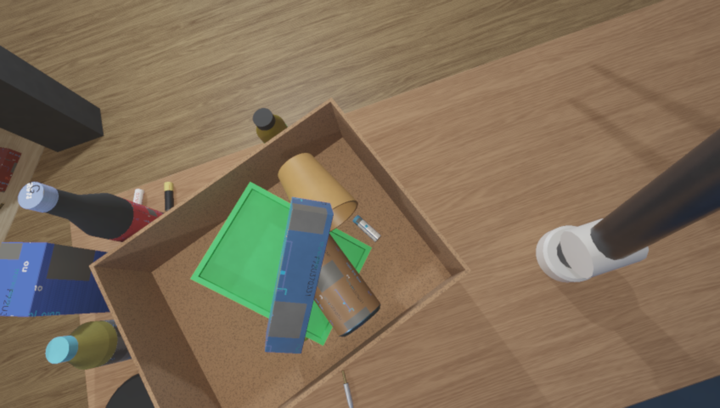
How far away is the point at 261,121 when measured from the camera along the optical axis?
515 mm

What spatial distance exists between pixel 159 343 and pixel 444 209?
1.509 ft

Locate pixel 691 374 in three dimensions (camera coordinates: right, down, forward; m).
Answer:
(0.447, 0.230, 0.478)

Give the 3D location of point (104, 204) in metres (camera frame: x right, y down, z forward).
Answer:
(-0.327, 0.001, 0.455)

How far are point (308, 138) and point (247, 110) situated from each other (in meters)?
1.23

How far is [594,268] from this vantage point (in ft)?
1.33

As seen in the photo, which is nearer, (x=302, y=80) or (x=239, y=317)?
(x=239, y=317)

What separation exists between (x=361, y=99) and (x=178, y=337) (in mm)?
1287

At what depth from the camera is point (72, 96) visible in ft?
5.15

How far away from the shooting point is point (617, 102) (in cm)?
58.4

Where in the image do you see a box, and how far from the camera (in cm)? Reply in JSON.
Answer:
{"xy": [298, 274], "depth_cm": 40.6}

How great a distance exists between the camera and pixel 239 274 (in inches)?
18.77

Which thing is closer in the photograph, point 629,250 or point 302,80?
point 629,250

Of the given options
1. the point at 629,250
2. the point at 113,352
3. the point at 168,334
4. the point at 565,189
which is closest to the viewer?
the point at 629,250

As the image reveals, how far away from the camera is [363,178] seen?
1.941 feet

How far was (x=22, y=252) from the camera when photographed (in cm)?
43.9

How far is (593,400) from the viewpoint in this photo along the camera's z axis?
0.48 metres

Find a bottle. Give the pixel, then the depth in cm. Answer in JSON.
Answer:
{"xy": [89, 346], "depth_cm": 45.0}

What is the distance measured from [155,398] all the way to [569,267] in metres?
0.56
